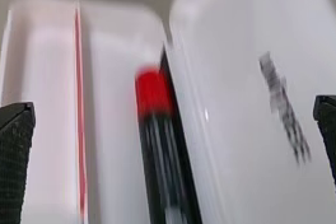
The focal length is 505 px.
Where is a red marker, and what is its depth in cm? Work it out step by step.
Pixel: (170, 200)
Edge pixels: (147, 195), (194, 189)
Apparent size = sqrt((194 - 147)^2 + (195 - 189)^2) = 47 px
Physical size: about 1.9 cm
Distance from the camera = focal length * physical size / apparent size = 505 * 1.9 / 47 = 20.4 cm
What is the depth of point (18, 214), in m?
0.093
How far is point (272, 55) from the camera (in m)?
0.216
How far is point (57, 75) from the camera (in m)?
0.263
